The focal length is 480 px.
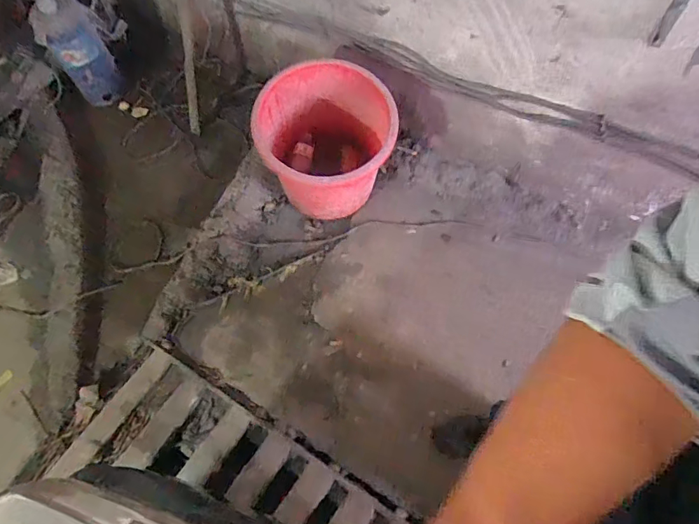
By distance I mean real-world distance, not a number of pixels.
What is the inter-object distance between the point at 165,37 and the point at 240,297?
50.33 inches

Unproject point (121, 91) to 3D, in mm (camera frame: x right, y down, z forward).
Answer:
(-851, -639, 1782)

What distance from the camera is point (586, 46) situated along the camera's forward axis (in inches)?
42.41

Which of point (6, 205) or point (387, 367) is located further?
point (6, 205)

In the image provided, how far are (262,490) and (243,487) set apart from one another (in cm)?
4.6

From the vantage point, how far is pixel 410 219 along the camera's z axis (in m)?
1.502

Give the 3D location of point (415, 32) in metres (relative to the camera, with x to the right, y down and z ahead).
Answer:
(0.178, -0.617, 1.282)

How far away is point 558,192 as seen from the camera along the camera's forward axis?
56.57 inches

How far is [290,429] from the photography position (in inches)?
48.54

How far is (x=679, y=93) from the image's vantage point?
1011mm

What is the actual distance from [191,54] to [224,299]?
0.831 meters

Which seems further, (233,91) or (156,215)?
(233,91)

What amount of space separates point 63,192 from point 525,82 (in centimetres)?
144.4

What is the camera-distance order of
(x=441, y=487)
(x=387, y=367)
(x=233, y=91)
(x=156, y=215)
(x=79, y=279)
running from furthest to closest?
(x=233, y=91)
(x=156, y=215)
(x=79, y=279)
(x=387, y=367)
(x=441, y=487)

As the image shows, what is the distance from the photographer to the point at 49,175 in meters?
1.585

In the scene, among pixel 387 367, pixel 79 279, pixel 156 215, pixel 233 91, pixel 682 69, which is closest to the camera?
pixel 682 69

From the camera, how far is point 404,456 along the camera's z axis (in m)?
1.215

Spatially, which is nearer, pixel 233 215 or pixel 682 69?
pixel 682 69

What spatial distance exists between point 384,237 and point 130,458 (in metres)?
0.915

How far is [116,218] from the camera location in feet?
5.197

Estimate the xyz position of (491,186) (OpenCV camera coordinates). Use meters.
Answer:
(0.439, -0.234, 1.477)

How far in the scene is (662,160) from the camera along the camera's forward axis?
1145mm

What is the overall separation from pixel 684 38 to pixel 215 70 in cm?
150.3
